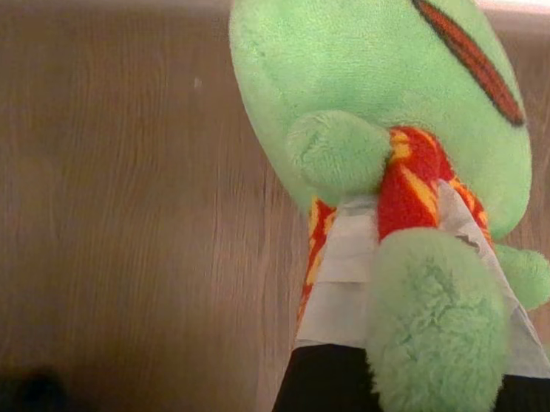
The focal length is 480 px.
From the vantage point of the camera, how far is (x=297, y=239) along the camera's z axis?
0.664 meters

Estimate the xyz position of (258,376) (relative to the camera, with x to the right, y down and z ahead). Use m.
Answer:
(-0.021, 0.231, 0.653)

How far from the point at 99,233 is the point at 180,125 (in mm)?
181

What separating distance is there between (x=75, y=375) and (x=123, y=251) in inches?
6.74

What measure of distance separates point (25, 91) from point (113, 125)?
0.402 feet

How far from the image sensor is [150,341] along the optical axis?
0.665 m

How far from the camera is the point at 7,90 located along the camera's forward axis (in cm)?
70.2

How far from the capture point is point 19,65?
0.705 m

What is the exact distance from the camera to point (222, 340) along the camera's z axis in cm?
65.9

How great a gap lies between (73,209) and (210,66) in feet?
0.871

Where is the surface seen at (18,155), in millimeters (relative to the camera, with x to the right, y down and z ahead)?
(-334, -67, 694)

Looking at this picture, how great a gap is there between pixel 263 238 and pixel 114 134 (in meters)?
0.245

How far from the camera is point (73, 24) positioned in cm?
70.6

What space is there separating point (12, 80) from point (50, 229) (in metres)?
0.206

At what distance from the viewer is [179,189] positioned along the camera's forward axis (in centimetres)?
67.9

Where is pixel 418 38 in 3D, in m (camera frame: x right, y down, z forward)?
(0.040, -0.046, 0.128)

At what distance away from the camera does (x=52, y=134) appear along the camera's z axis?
2.279ft

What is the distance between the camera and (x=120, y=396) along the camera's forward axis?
660 mm
